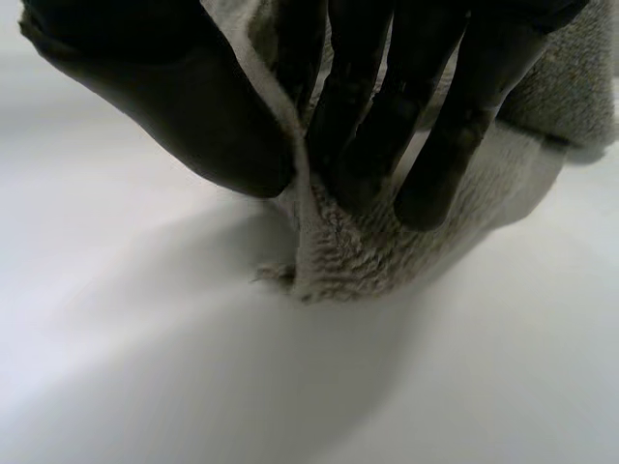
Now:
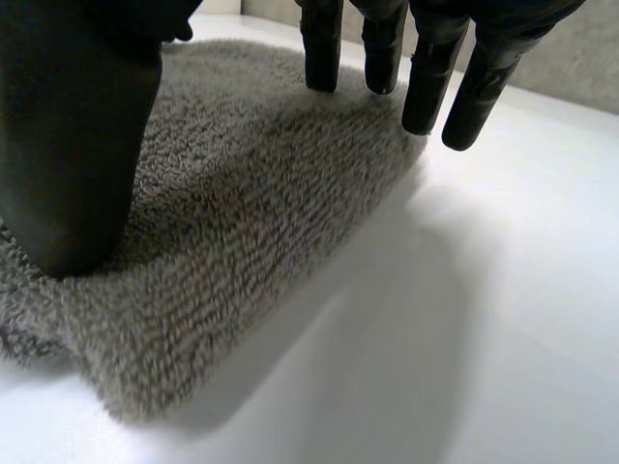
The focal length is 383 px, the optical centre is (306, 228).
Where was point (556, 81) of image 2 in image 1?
out of view
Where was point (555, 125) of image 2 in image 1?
out of view
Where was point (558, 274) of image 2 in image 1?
out of view
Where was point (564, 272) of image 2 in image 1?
out of view
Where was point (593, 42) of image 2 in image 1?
out of view
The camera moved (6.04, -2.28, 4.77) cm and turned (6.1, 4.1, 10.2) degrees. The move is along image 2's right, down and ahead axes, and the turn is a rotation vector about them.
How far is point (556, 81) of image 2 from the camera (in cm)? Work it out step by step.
Same point in image 1: out of view, so can't triangulate
Depth by eye ≈ 54.4 cm
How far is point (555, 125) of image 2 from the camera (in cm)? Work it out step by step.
Same point in image 1: out of view, so can't triangulate
Depth by eye ≈ 43.4 cm
